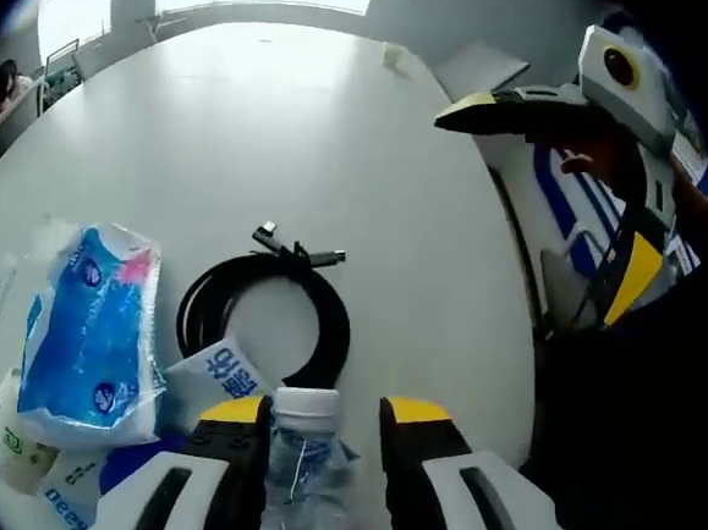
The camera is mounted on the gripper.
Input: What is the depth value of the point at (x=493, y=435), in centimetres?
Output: 17.1
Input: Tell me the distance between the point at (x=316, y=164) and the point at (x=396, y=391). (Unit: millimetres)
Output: 245
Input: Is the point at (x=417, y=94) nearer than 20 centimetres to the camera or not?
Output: no
